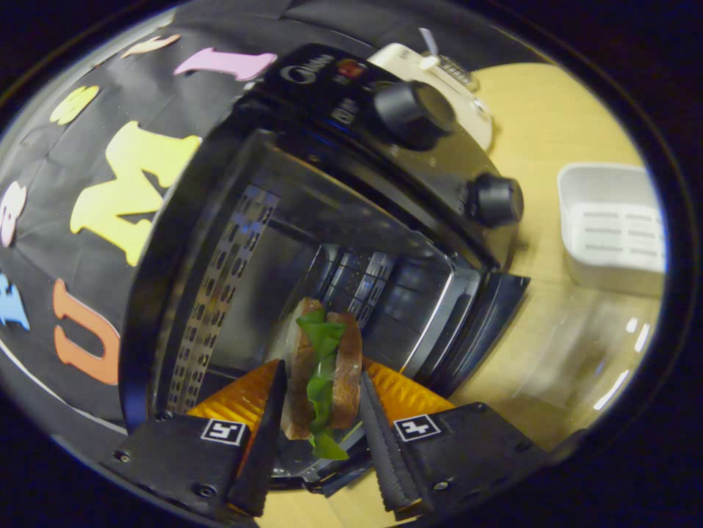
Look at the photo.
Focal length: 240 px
[request] Please give distance of the sandwich @ (324, 367) from the spot at pixel (315, 405). A rough figure will do. Reply in plain English.
[reply] A string stretched from the sandwich @ (324, 367) to the spot at pixel (315, 405) would measure 26 millimetres.
[request] Could you figure out which of the spot at pixel (315, 405) and the spot at pixel (258, 419) is farther away? Reply in plain English.
[reply] Between the spot at pixel (315, 405) and the spot at pixel (258, 419), the one lying at greater depth is the spot at pixel (315, 405).
[request] I want the depth gap: how far behind the spot at pixel (289, 411) is the spot at pixel (206, 111)? A rough figure will do. Reply in plain English.
[reply] From the viewpoint, the spot at pixel (206, 111) is farther than the spot at pixel (289, 411) by approximately 242 millimetres.
[request] Find the depth of the sandwich @ (324, 367). A rough figure will do. Reply in plain English.
[reply] Along the camera's viewing axis, the sandwich @ (324, 367) is 111 millimetres out.
[request] What's the depth to the spot at pixel (310, 402)? A rough figure will do. Reply in plain English.
[reply] From where the picture was taken, the spot at pixel (310, 402) is about 105 millimetres away.
[request] How far is the spot at pixel (140, 231) from me, looking through this camera? A rough figure will do. Reply in plain English.
[reply] The photo places the spot at pixel (140, 231) at a depth of 342 millimetres.
[request] Guess how far the spot at pixel (261, 311) is from the lens. A rough figure will do. Reply in plain English.
[reply] The camera sees the spot at pixel (261, 311) at a depth of 370 millimetres.
